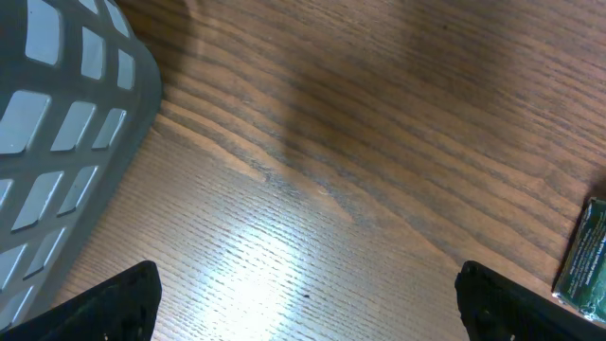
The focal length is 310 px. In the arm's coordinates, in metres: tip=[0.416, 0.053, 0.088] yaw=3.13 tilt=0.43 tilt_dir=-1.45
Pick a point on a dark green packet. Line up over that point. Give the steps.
Dark green packet: pixel (579, 289)
Where the gripper would land: (314, 220)
Offset right in the picture ≈ 0.150 m
Offset up in the picture ≈ -0.033 m
Picture right, in the arm's axes = (cos(yaw), sin(yaw)) = (cos(3.13), sin(3.13)) = (-1.000, 0.012)
Picture up, in the arm's axes = (-sin(yaw), cos(yaw)) = (-0.012, -1.000)
Move = offset right × picture right + offset up × picture up = 0.150 × (-1.000, 0.012) + (-0.033) × (-0.012, -1.000) = (-0.150, 0.035) m
Target = tip + move = (0.416, 0.053) + (-0.150, 0.035) = (0.266, 0.088) m
Length of the move = √((-0.150)² + 0.035²) = 0.154 m
Lined up to begin with (within 0.02 m)? 0.154 ≥ 0.02, so no
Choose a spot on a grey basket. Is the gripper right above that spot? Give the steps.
Grey basket: pixel (80, 84)
Where the gripper would land: (314, 220)
Offset right in the picture ≈ -0.091 m
Offset up in the picture ≈ 0.067 m
Picture right, in the arm's axes = (cos(yaw), sin(yaw)) = (cos(3.13), sin(3.13)) = (-1.000, 0.012)
Picture up, in the arm's axes = (-sin(yaw), cos(yaw)) = (-0.012, -1.000)
Move = offset right × picture right + offset up × picture up = -0.091 × (-1.000, 0.012) + 0.067 × (-0.012, -1.000) = (0.090, -0.068) m
Target = tip + move = (0.416, 0.053) + (0.090, -0.068) = (0.506, -0.015) m
Length of the move = √(0.090² + (-0.068)²) = 0.113 m
Lined up (within 0.02 m)? 0.113 ≥ 0.02, so no
